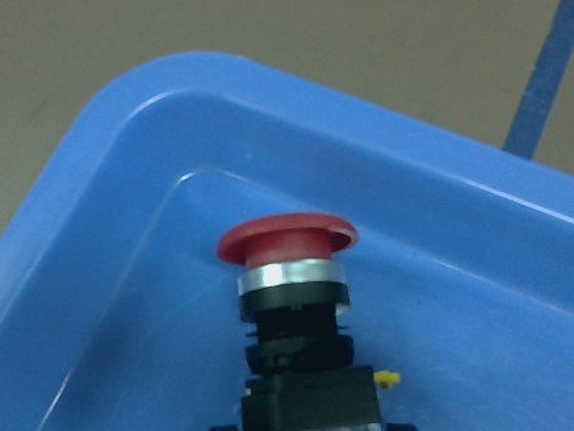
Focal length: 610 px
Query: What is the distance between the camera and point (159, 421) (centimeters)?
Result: The camera is 17.2 centimeters from point (159, 421).
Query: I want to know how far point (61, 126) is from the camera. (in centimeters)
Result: Close to 20.8 centimeters.
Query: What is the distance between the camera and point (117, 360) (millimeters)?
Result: Its depth is about 179 millimeters.
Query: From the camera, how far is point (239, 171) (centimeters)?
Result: Close to 20.0 centimeters.
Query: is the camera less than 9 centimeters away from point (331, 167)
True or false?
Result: false
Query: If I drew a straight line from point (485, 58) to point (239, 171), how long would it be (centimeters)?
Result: Around 9.5 centimeters.
